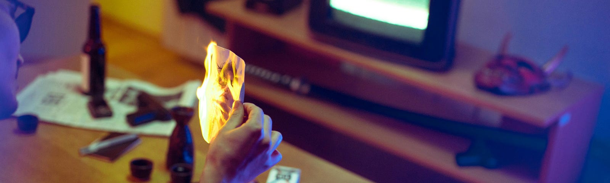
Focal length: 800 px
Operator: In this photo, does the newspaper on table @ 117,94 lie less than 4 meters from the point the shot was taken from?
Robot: Yep.
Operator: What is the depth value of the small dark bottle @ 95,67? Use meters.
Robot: Depth: 1.98 meters.
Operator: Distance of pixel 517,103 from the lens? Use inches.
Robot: Roughly 85 inches from the viewpoint.
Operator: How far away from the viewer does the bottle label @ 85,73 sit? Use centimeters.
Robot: Somewhere near 198 centimeters.
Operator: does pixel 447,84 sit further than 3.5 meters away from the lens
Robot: Nope.
